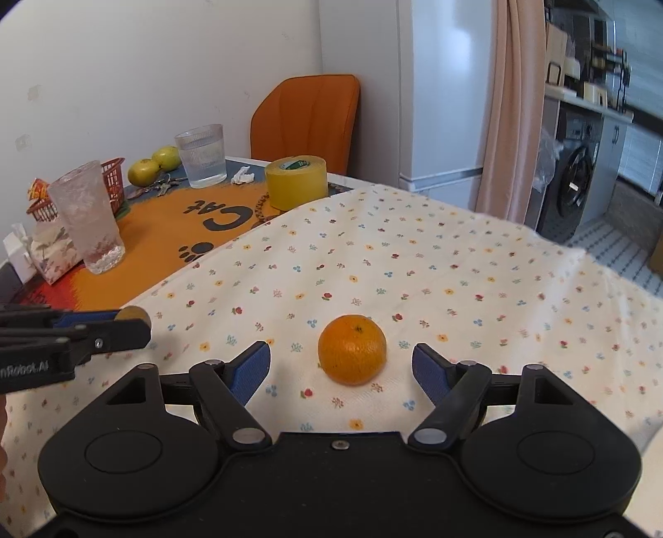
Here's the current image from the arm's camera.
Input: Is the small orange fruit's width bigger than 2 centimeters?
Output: Yes
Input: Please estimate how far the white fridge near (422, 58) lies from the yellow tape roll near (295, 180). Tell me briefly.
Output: That's roughly 57.7 centimeters.
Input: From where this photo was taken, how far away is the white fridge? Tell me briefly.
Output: The camera is 63.0 centimeters from the white fridge.
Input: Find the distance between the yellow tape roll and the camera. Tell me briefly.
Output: Depth: 35.6 centimeters.
